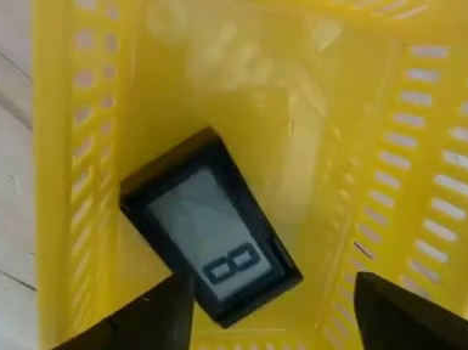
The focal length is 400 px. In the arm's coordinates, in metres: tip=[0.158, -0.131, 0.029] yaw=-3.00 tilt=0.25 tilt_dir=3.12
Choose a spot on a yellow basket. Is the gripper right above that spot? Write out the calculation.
Yellow basket: pixel (392, 131)
Where the gripper would land: (249, 244)
Offset right in the picture ≈ 0.053 m
Offset up in the picture ≈ 0.035 m
Picture right, in the arm's axes = (cos(yaw), sin(yaw)) = (cos(-3.00), sin(-3.00)) = (-0.990, -0.141)
Picture up, in the arm's axes = (-sin(yaw), cos(yaw)) = (0.141, -0.990)
Move = offset right · picture right + offset up · picture up = 0.053 · (-0.990, -0.141) + 0.035 · (0.141, -0.990) = (-0.048, -0.042) m
New position = tip + move = (0.158, -0.131) + (-0.048, -0.042) = (0.110, -0.173) m
Distance to move = √((-0.048)² + (-0.042)²) = 0.064 m
Lined up (within 0.02 m)? 0.064 ≥ 0.02, so no
